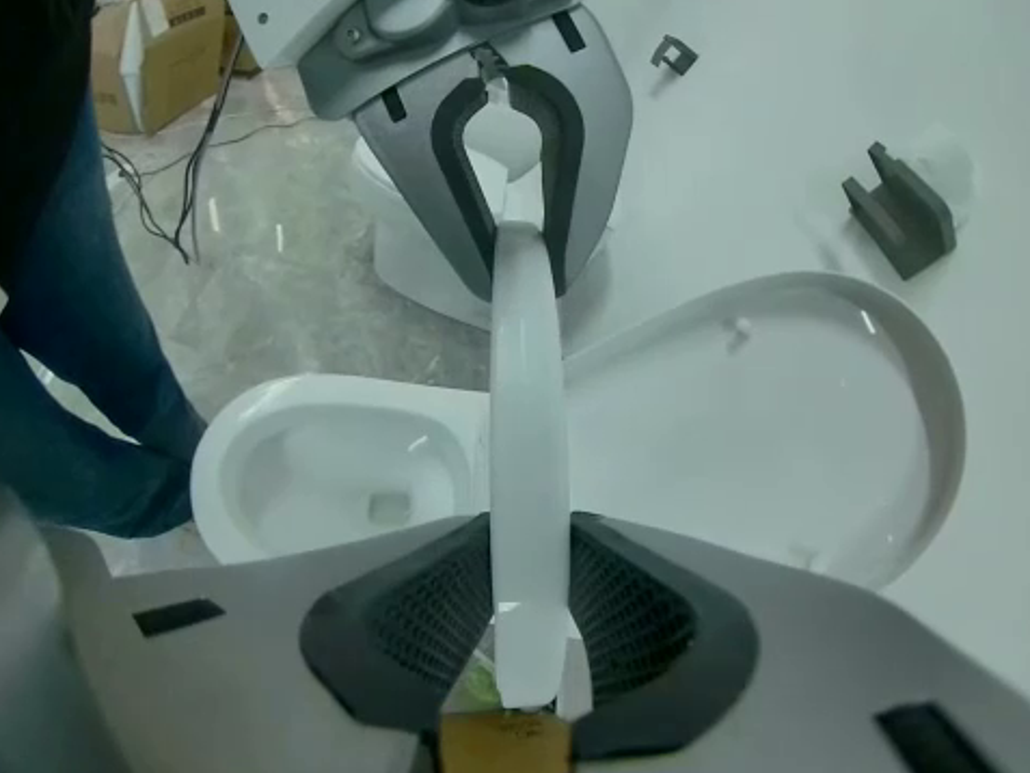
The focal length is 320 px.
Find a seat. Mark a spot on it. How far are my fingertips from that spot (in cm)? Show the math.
Where the fingertips would meet: at (518, 499), depth ≈ 10.7 cm
Seat: at (523, 415), depth ≈ 10.3 cm
Ahead = object depth - fingertip depth = 10.3 - 10.7 = -0.4 cm
Right of the fingertips ≈ 0.2 cm
Down from the fingertips ≈ -3.1 cm
Straight-line distance = sqrt(ahead^2 + right^2 + down^2) = sqrt((-0.4)^2 + 0.2^2 + (-3.1)^2) = 3.1 cm
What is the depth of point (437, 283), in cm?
101.4
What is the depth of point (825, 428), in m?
0.25
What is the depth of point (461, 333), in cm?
109.4
